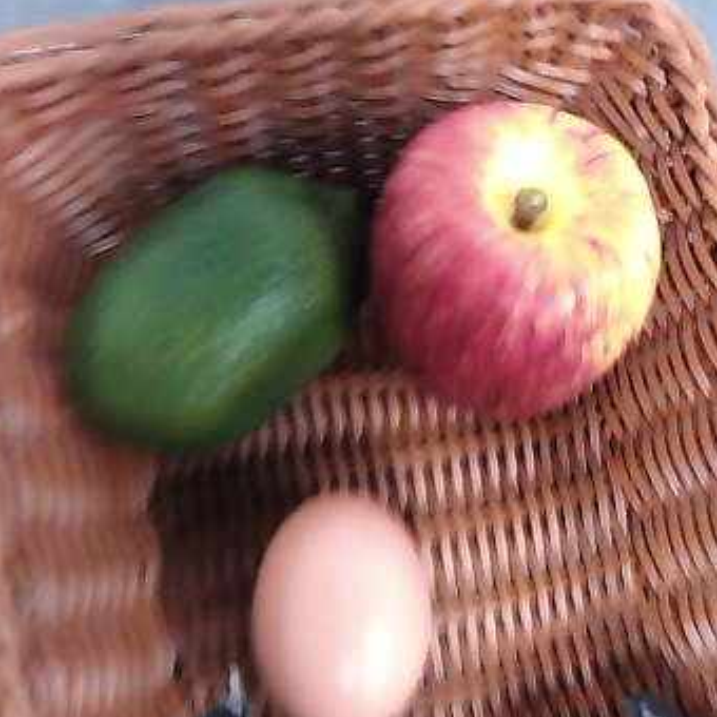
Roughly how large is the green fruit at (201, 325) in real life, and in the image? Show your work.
True size ≈ 8.6 cm
Edges: (94, 420), (353, 192)
Apparent size = √((353 - 94)² + (420 - 192)²) = 345 px
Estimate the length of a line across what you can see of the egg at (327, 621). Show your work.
True size ≈ 4.3 cm
Edges: (252, 621), (431, 621)
Apparent size = 431 - 252 = 179 px
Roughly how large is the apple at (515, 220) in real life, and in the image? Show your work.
True size ≈ 7.2 cm
Edges: (515, 104), (515, 414)
Apparent size = 414 - 104 = 310 px
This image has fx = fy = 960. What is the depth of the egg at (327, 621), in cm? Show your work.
Depth = focal length · true size / apparent size = 960 · 4.3 / 179 = 23.1 cm
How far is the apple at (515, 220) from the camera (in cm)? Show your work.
Depth = focal length · true size / apparent size = 960 · 7.2 / 310 = 22.3 cm
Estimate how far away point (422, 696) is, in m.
0.26
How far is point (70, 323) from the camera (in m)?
0.23
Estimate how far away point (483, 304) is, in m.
0.21
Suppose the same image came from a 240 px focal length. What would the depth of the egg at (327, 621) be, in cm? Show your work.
Depth = focal length · true size / apparent size = 240 · 4.3 / 179 = 5.8 cm
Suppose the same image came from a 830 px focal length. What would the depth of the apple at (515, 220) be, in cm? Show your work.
Depth = focal length · true size / apparent size = 830 · 7.2 / 310 = 19.3 cm
